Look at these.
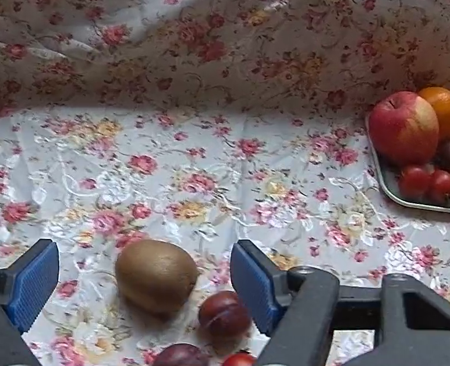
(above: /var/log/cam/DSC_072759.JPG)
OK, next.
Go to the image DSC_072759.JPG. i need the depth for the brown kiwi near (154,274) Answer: 27.3cm.
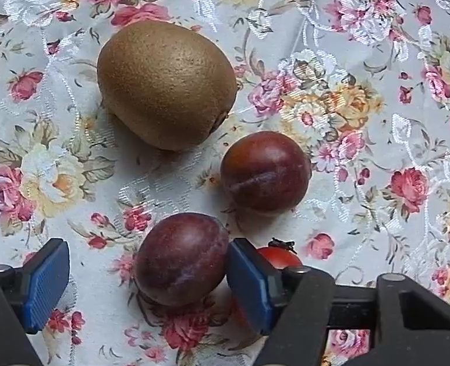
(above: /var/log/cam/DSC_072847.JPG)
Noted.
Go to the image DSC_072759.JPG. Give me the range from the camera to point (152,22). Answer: 39.9cm.
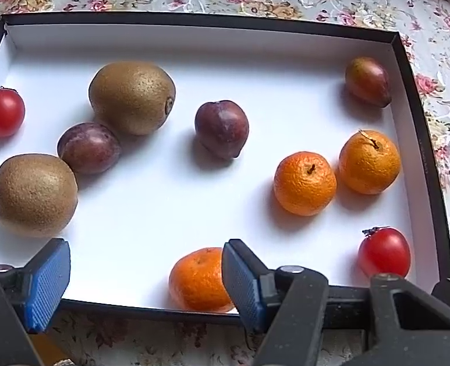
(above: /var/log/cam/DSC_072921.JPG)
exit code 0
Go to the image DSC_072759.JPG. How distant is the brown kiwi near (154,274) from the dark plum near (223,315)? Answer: 5.2cm.
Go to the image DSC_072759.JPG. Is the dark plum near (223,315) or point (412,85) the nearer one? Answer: The dark plum near (223,315).
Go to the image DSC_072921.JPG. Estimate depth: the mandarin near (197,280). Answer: 22.6cm.
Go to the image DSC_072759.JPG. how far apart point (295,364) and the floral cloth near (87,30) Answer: 41.4cm.
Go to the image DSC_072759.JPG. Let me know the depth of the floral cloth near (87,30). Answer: 40.6cm.
